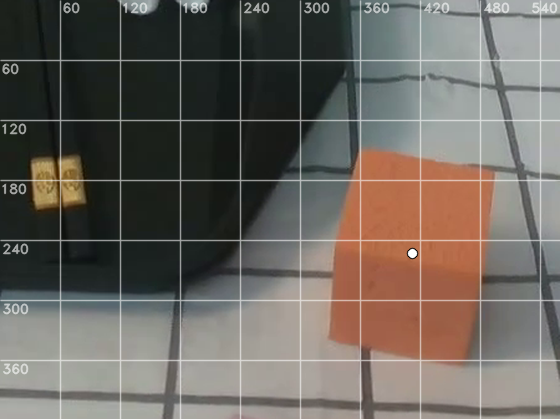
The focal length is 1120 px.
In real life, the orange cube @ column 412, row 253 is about 46 mm long.
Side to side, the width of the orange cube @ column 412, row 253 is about 32 mm.
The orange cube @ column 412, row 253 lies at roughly 246 mm from the camera.
